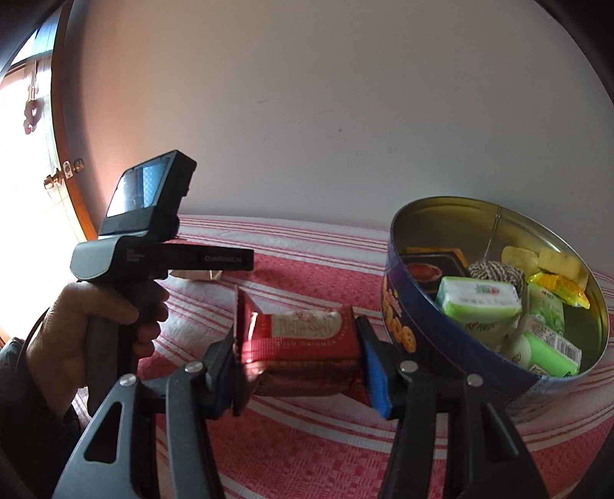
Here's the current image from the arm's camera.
(1) For this image, is the camera closer to the red snack packet near column 303, row 338 or not, when compared with the point at column 213, row 130?
Solution: Yes
(2) For this image, is the camera closer to the point at column 193, row 140 or not, when compared with the point at column 332, row 341?
Solution: No
(3) For this image, is the camera closer to the point at column 190, row 208 or not, when compared with the point at column 363, row 347?
Solution: No
(4) For this image, is the camera closer to the point at column 273, row 129 or not, when compared with the point at column 438, row 240?
Solution: No
(5) Tell me how far it is between the point at column 332, row 341 and the red snack packet near column 303, row 338. (in m)
Solution: Around 0.012 metres
